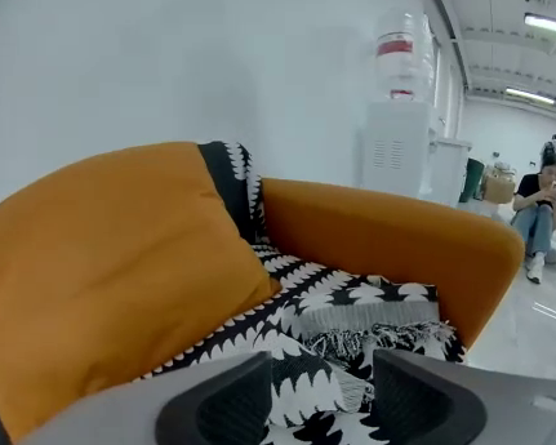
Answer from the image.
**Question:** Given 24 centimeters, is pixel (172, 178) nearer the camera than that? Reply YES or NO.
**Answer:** NO.

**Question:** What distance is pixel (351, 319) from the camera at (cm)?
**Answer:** Roughly 19.6 centimeters.

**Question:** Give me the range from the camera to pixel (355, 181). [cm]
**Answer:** That's 97.3 centimeters.

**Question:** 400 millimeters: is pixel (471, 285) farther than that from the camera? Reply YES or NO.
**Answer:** NO.

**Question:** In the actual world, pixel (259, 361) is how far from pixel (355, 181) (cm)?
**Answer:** I get 102.4 centimeters.

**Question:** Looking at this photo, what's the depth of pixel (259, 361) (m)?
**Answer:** That's 0.078 meters.

